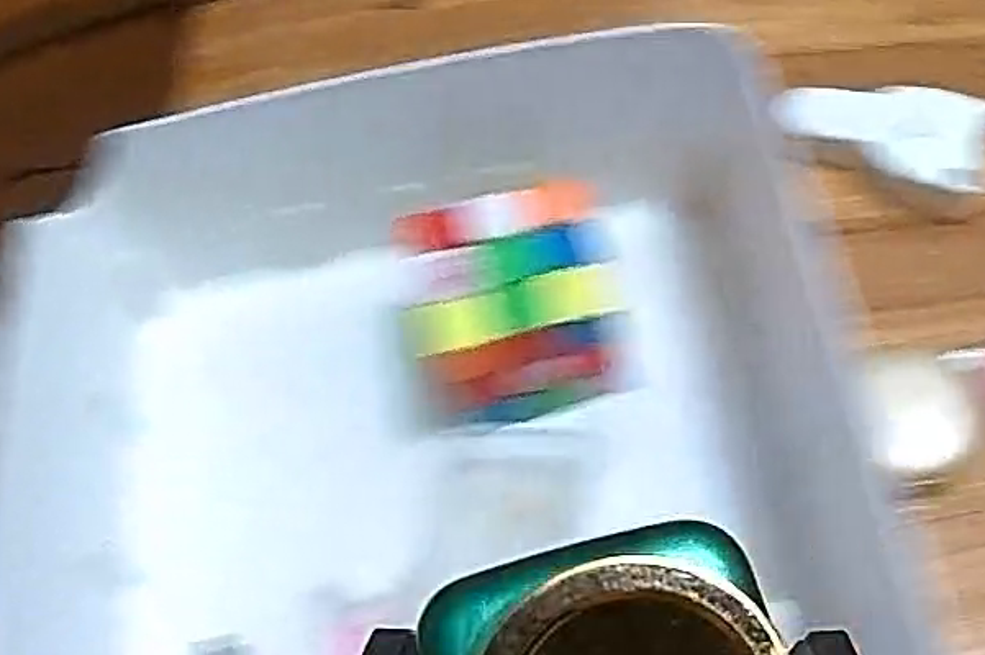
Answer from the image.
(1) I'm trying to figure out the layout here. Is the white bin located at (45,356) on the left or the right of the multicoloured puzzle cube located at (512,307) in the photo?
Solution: Left.
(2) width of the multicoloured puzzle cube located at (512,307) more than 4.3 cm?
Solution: Yes.
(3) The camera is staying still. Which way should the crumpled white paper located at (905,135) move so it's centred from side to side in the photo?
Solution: Left.
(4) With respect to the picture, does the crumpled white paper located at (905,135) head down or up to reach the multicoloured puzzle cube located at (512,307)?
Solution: Down.
